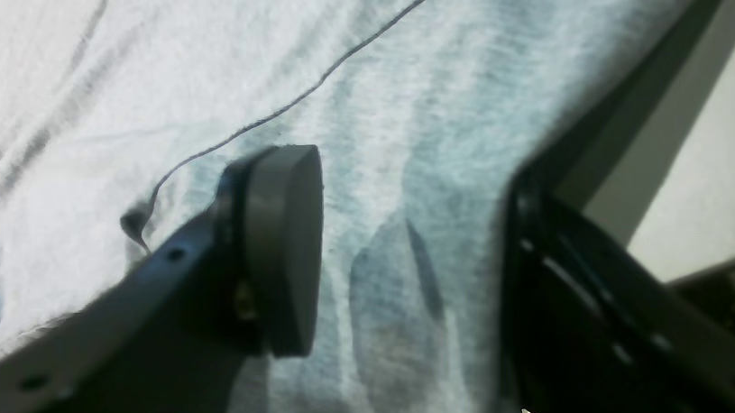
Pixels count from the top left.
### Report the point-to-point distance between the spot at pixel column 588, row 151 and the spot at pixel column 638, row 292.
A: 4.2 cm
B: 8.3 cm
A: 4.2 cm

### Camera-to-spot at pixel column 682, row 3 range?
A: 9.1 cm
B: 4.4 cm
C: 2.1 cm
A: 9.1 cm

### The spot at pixel column 638, row 292 or the spot at pixel column 588, row 151: which one is farther away from the camera?
A: the spot at pixel column 588, row 151
B: the spot at pixel column 638, row 292
A: the spot at pixel column 588, row 151

### Say the depth of the spot at pixel column 576, row 243.
A: 15.3 cm
B: 7.6 cm
B: 7.6 cm

### Give me the range from the camera to the spot at pixel column 729, row 251.
A: 8.6 cm
B: 22.9 cm
C: 14.0 cm
A: 8.6 cm

### Tell me the distance between the camera and the spot at pixel column 684, row 181.
A: 9.2 cm
B: 84.0 cm
C: 19.2 cm
D: 40.2 cm
A: 9.2 cm

### Where along the depth axis is the spot at pixel column 647, row 125, counting from the camera?
A: 4.2 cm
B: 14.0 cm
C: 6.3 cm
D: 9.3 cm
D: 9.3 cm

